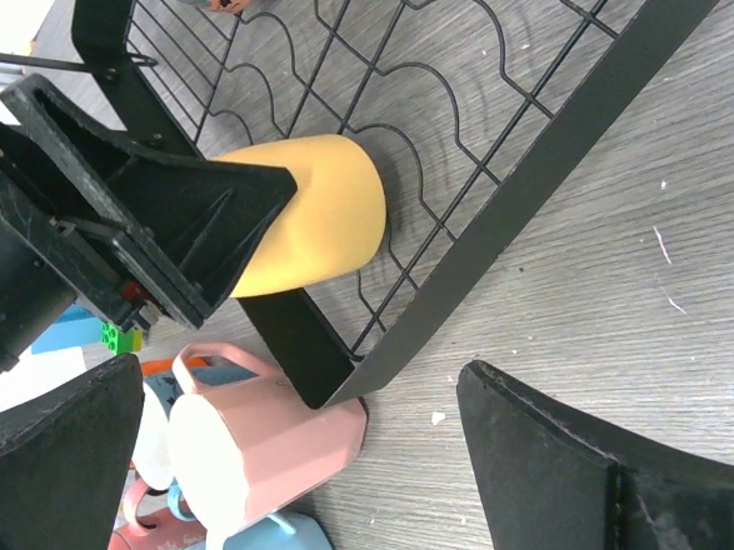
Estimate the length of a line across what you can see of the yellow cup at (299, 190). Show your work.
True span ≈ 7.4 cm
Endpoints: (292, 139), (313, 282)
Span in pixels = √((313 − 292)² + (282 − 139)²) = 145 px
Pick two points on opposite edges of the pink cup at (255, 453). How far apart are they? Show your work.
True span ≈ 10.1 cm
Endpoints: (170, 417), (322, 483)
Span in pixels = √((322 − 170)² + (483 − 417)²) = 166 px
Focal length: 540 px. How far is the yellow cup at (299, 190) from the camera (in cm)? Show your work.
Depth = focal length × true span ÷ span in pixels = 540 × 7.4 ÷ 145 = 27.6 cm
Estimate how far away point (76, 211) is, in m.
0.19
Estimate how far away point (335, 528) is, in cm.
41.0
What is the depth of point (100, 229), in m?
0.18
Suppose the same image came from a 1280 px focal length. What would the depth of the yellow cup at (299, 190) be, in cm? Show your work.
Depth = focal length × true span ÷ span in pixels = 1280 × 7.4 ÷ 145 = 65.3 cm
